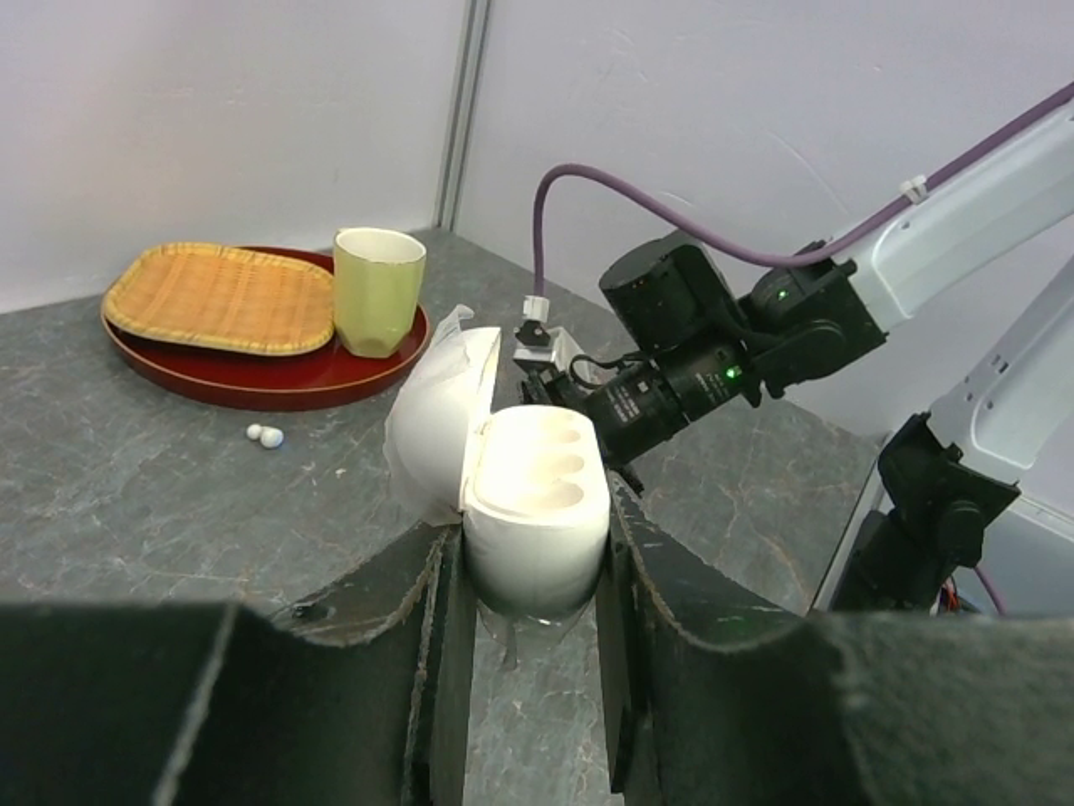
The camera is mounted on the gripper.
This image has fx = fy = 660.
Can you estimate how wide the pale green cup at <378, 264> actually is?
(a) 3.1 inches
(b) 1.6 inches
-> a
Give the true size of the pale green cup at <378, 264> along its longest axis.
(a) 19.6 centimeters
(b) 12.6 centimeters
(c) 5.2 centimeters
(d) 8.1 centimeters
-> b
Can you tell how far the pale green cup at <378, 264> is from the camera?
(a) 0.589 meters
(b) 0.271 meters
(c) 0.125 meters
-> a
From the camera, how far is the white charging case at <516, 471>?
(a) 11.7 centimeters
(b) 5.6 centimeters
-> a
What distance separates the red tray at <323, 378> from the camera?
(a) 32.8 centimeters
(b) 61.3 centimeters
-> b
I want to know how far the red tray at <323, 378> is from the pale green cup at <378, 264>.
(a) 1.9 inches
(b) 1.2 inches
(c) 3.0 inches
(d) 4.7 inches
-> d
